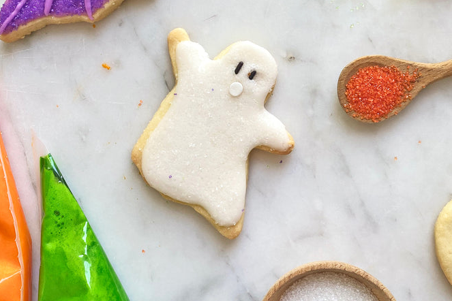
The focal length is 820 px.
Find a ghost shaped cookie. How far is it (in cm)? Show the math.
Position in the image: (211, 129)
Edges: (195, 208), (234, 43)
Size in the image = √((234 - 195)² + (208 - 43)²) = 170 px
Actual size ≈ 7.6 cm
Distance from the camera = focal length × actual size / size in the image = 820 × 7.6 / 170 = 36.7 cm
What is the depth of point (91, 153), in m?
0.379
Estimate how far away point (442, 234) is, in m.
0.367
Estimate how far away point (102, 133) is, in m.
0.379
